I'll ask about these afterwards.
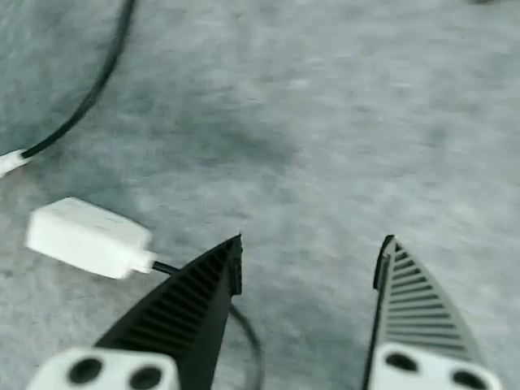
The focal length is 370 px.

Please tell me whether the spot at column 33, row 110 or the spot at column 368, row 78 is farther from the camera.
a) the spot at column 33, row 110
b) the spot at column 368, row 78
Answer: a) the spot at column 33, row 110
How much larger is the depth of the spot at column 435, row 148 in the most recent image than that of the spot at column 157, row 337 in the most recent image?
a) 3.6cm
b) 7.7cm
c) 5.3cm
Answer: b) 7.7cm
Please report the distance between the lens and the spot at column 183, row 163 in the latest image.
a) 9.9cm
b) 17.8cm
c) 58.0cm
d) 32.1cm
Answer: b) 17.8cm
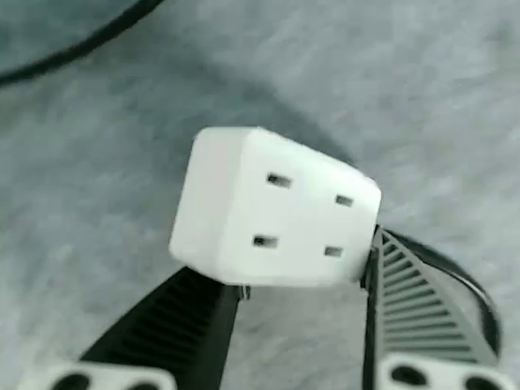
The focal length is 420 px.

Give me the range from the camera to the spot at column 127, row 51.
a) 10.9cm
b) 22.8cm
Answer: a) 10.9cm
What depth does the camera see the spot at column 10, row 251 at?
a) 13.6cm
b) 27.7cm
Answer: a) 13.6cm
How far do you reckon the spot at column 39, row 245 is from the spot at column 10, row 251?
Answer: 1.0cm
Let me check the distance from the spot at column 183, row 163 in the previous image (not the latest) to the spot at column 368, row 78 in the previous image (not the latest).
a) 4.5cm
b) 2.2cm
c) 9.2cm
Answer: c) 9.2cm
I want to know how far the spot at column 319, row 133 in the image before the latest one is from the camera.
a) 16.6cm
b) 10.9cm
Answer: a) 16.6cm
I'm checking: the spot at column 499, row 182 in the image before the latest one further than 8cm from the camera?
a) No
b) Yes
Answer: b) Yes
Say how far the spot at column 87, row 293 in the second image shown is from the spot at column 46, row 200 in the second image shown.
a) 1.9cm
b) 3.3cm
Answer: b) 3.3cm
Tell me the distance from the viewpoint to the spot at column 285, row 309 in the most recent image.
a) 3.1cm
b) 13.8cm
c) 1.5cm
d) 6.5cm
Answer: b) 13.8cm
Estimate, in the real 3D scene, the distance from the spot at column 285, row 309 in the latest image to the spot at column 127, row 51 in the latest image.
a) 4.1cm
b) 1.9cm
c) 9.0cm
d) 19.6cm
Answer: c) 9.0cm
